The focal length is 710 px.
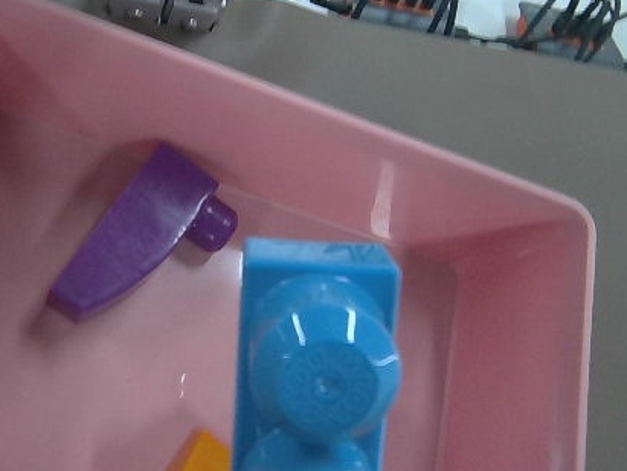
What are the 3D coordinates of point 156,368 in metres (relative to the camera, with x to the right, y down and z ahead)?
(-0.080, 0.068, 0.361)

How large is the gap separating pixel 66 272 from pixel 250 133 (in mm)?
110

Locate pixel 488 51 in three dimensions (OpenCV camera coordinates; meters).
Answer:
(0.123, -0.130, 0.507)

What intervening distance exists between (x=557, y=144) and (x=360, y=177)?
0.666ft

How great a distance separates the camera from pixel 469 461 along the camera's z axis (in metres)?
0.389

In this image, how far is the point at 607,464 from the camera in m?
0.454

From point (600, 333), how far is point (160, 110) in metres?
0.317

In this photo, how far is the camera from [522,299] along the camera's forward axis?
1.282ft

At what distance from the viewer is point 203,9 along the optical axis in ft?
1.305

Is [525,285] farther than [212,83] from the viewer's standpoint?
Yes

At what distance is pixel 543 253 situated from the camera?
384 millimetres

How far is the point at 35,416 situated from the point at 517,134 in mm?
353

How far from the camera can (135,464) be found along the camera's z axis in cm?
34.6

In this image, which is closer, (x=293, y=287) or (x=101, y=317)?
(x=293, y=287)

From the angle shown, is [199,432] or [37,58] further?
[199,432]

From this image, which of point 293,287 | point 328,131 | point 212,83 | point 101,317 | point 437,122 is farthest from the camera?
point 437,122

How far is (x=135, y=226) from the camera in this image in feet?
1.120

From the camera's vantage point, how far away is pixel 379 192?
14.97 inches

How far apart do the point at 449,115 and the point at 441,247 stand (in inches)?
3.99

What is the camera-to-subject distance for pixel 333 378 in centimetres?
12.4

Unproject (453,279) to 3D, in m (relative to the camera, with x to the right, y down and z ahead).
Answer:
(0.085, 0.027, 0.445)

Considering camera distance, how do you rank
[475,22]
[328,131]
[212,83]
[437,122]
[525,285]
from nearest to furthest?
[212,83] → [328,131] → [525,285] → [437,122] → [475,22]

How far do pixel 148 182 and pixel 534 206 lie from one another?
0.194m
